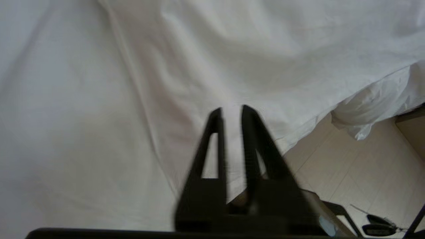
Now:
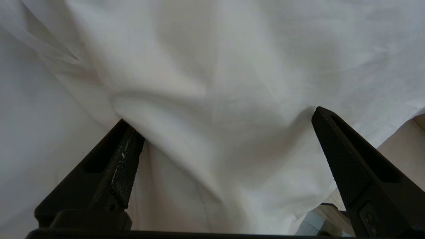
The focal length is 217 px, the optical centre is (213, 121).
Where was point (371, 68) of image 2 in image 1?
[331, 37]
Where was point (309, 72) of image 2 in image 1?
[289, 31]
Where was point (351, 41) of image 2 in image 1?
[317, 15]
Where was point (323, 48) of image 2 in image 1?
[299, 16]
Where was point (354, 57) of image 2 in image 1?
[319, 26]
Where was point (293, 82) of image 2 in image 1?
[277, 35]
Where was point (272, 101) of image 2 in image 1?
[263, 43]
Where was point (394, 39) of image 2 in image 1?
[348, 20]
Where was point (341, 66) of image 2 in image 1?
[309, 30]
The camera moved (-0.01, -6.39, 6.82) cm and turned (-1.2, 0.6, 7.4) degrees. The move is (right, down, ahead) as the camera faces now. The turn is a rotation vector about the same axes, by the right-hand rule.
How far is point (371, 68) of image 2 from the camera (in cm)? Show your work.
Match in image 1: (331, 37)
Lens distortion: small
With the camera's turn undone = (331, 37) rotated by (1.2, -0.6, -7.4) degrees = (317, 18)
Parallax in x = 317 - 371 = -54 px
Pixels from centre = 317 - 213 = 104 px
Depth = (focal length × move right - pixels from centre × move ahead) / parallax = (217 × (-0.01) - 104 × 6.82) / (-54) = (-2.17 - 709.28) / (-54) = -711.45 / (-54) = 13.2 cm
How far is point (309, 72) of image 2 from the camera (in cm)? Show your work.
Match in image 1: (289, 31)
Lens distortion: small
With the camera's turn undone = (289, 31) rotated by (1.2, -0.6, -7.4) degrees = (275, 17)
Parallax in y = 17 - 72 = -55 px
Pixels from centre = 17 - 121 = -104 px
Depth = (focal length × move down - pixels from centre × move ahead) / parallax = (217 × (-6.39) - (-104) × 6.82) / (-55) = (-1386.63 - (-709.28)) / (-55) = -677.35 / (-55) = 12.3 cm
